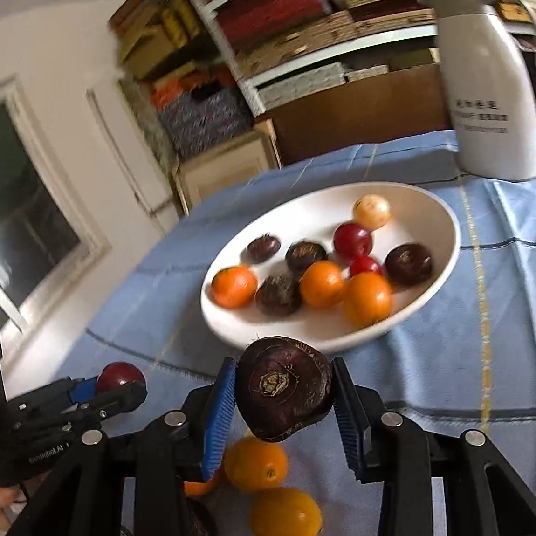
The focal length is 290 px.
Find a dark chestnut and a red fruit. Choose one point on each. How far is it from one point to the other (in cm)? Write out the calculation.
Dark chestnut: at (278, 297), depth ≈ 24.2 cm
Red fruit: at (351, 238), depth ≈ 25.1 cm
Difference in the image plane ≈ 8.4 cm
Depth difference = 25.1 - 24.2 = 0.9 cm
Straight-line distance = √(difference in the image plane² + depth difference²) = √(8.4² + 0.9²) = 8.4 cm
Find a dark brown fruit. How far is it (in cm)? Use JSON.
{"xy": [284, 379], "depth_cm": 10.6}
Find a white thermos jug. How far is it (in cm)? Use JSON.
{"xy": [488, 123], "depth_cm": 24.6}
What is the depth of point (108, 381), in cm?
18.3
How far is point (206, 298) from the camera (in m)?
0.276
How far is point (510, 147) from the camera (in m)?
0.247
